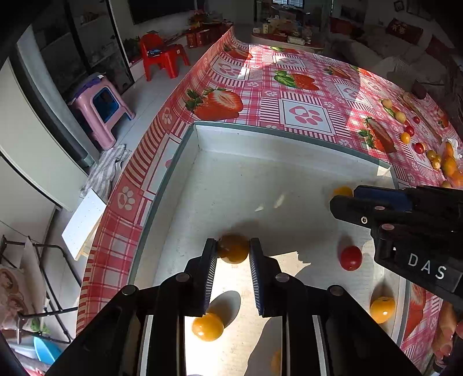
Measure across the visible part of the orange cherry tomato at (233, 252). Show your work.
Actual span ≈ 2.1 cm
Edge pixels: (233, 233), (233, 264)
Span in pixels = 264 − 233 = 31 px
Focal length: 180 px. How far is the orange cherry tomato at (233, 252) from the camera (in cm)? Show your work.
Distance = focal length × actual span ÷ span in pixels = 180 × 2.1 ÷ 31 = 12.2 cm
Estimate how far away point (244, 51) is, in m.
0.35
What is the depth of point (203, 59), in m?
0.21
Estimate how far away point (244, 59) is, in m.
0.32
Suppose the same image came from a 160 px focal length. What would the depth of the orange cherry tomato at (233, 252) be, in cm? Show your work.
Distance = focal length × actual span ÷ span in pixels = 160 × 2.1 ÷ 31 = 10.8 cm
